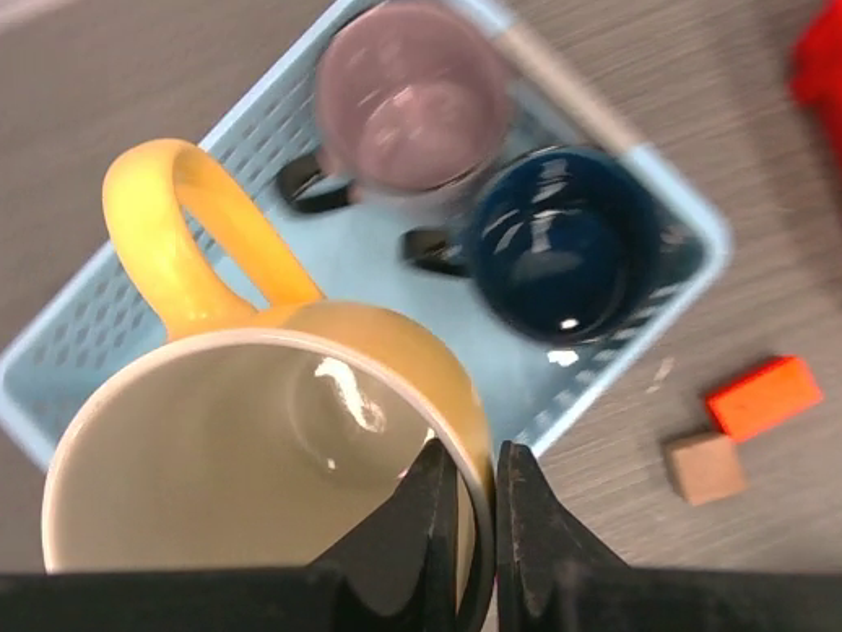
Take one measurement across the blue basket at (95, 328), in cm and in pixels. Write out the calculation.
True span ≈ 20.8 cm
Edge pixels: (300, 37), (635, 360)
Apparent span = √((635 − 300)² + (360 − 37)²) = 465 px
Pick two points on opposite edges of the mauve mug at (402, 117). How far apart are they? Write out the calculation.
True span ≈ 8.5 cm
Edge pixels: (316, 87), (497, 151)
Apparent span = √((497 − 316)² + (151 − 87)²) = 192 px
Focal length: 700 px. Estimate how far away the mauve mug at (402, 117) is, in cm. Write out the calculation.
Distance = focal length × true span / apparent span = 700 × 8.5 / 192 = 31.0 cm
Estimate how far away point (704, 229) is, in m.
0.31
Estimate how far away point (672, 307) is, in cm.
30.6
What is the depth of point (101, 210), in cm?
41.1
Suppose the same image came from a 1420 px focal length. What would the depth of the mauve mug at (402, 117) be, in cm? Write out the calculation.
Distance = focal length × true span / apparent span = 1420 × 8.5 / 192 = 62.9 cm
